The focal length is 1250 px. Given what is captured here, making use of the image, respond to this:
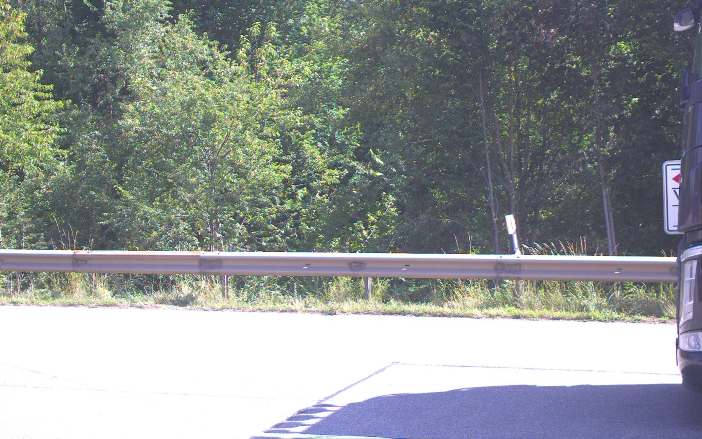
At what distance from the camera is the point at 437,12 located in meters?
23.1

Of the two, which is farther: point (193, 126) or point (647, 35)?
point (193, 126)

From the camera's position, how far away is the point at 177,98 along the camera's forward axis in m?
24.5

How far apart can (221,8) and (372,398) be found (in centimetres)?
2548

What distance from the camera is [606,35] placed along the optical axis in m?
19.4

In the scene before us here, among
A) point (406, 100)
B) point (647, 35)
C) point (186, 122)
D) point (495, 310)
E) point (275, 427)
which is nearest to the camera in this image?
point (275, 427)

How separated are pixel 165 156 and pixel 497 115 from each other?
26.1ft

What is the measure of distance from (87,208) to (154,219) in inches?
109

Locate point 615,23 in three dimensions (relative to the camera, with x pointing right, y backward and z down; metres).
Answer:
(4.15, -19.51, -2.97)

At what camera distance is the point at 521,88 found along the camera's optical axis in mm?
20801

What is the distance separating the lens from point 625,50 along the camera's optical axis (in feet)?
74.9

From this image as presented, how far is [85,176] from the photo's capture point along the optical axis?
26.9 metres

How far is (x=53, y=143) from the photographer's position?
29.6m

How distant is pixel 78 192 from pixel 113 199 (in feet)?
8.54

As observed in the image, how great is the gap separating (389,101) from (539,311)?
7.49 m

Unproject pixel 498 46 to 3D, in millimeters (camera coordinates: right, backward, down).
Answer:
(2389, -19922, -2667)

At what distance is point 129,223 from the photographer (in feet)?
76.3

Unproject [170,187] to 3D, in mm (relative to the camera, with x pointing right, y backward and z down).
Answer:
(-3666, -25774, -556)

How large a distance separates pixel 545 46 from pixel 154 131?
8.26 metres

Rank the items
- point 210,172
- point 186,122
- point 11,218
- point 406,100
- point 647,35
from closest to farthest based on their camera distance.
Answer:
point 647,35 < point 406,100 < point 11,218 < point 186,122 < point 210,172

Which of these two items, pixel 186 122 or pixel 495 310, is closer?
pixel 495 310

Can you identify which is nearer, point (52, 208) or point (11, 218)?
point (11, 218)

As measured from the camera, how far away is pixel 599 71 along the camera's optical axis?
22114 mm
